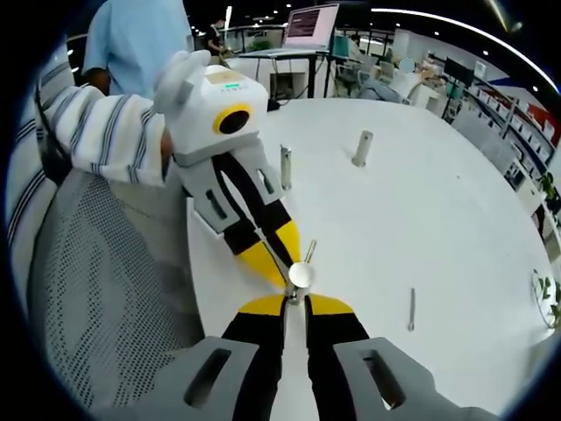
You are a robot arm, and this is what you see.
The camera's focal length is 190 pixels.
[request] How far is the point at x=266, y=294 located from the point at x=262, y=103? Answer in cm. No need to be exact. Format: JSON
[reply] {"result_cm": 17}
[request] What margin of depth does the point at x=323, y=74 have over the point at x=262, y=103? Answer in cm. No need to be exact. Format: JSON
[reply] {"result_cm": 146}
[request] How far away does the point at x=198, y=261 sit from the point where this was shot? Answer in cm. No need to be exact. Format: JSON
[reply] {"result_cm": 19}
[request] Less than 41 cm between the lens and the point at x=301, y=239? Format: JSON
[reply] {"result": true}
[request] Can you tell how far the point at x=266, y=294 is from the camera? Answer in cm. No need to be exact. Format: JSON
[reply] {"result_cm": 17}
